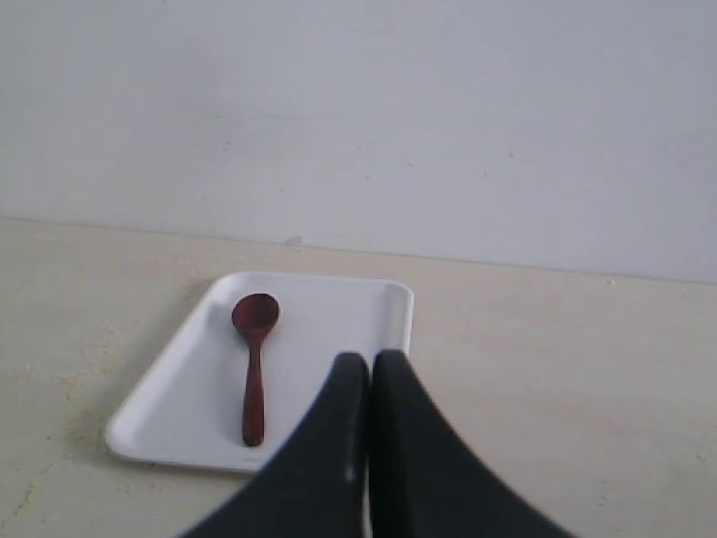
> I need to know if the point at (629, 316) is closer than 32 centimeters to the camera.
no
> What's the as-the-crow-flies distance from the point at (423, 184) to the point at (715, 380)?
A straight line from the point at (423, 184) to the point at (715, 380) would be 317 millimeters long.
